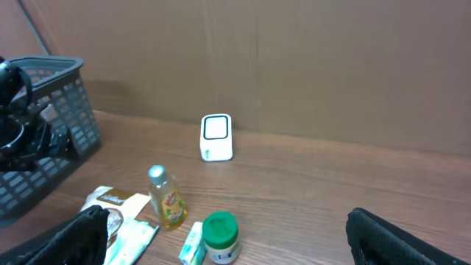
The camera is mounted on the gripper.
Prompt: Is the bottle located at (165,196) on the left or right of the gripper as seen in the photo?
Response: left

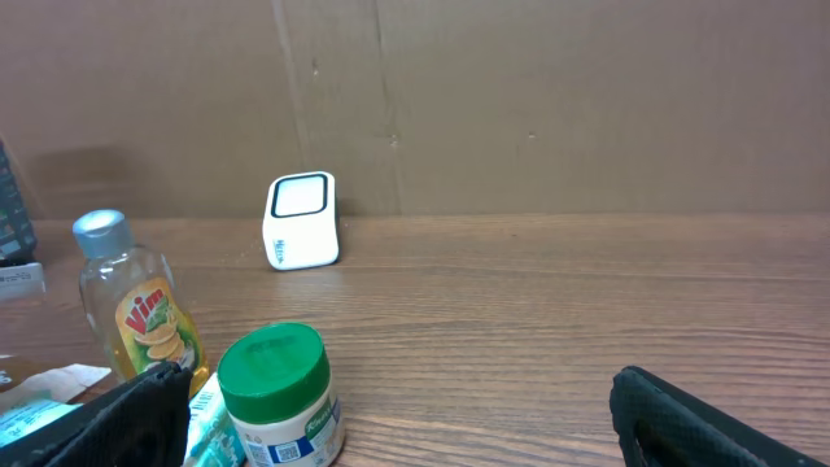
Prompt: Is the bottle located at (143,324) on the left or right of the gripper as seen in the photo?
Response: left

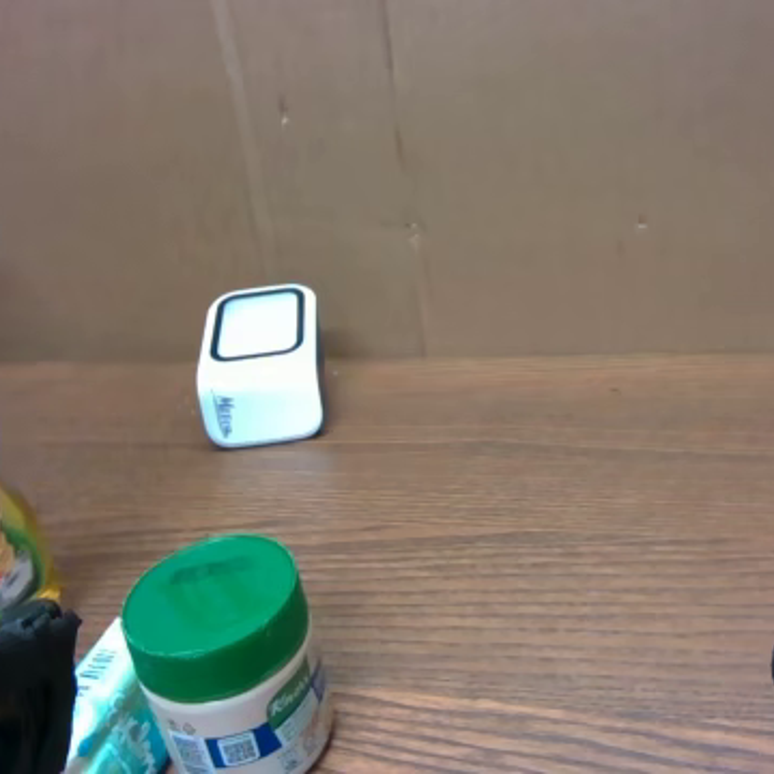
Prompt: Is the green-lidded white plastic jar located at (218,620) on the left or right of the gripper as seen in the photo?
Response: left

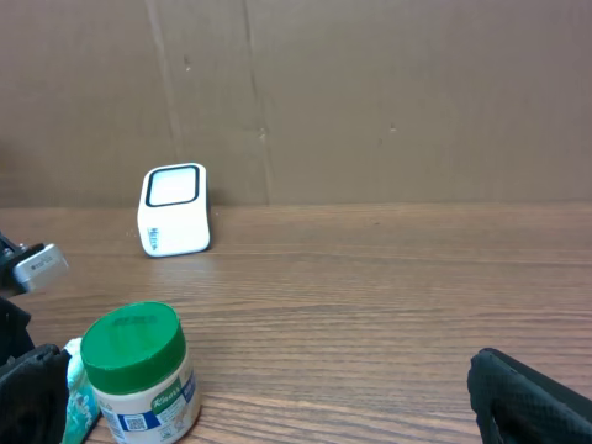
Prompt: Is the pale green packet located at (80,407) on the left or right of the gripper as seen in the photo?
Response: left

